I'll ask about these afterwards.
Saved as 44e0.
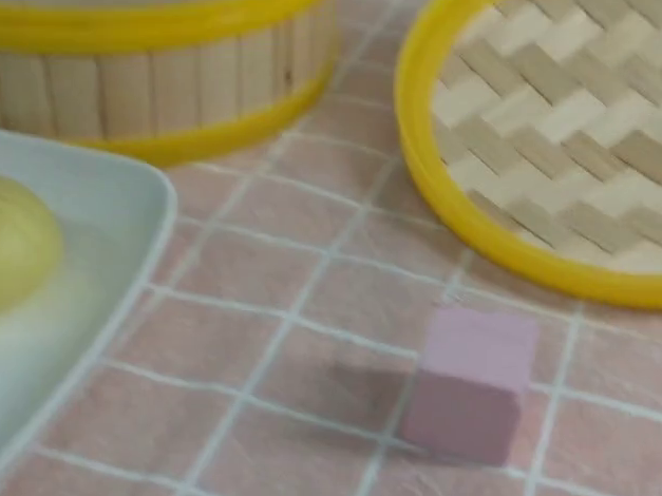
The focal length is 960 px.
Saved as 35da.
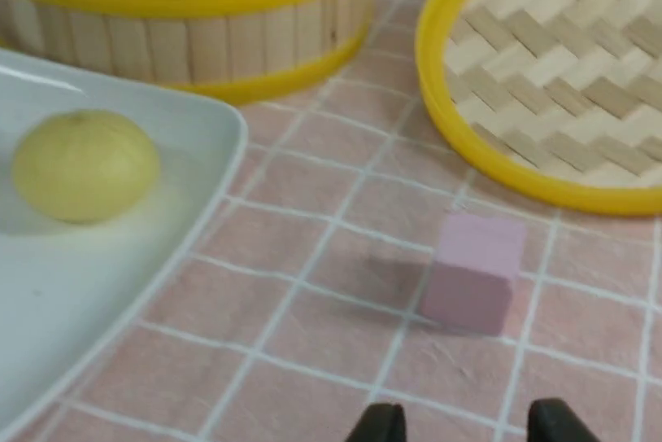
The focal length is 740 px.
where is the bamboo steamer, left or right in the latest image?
left
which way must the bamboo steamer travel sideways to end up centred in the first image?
right
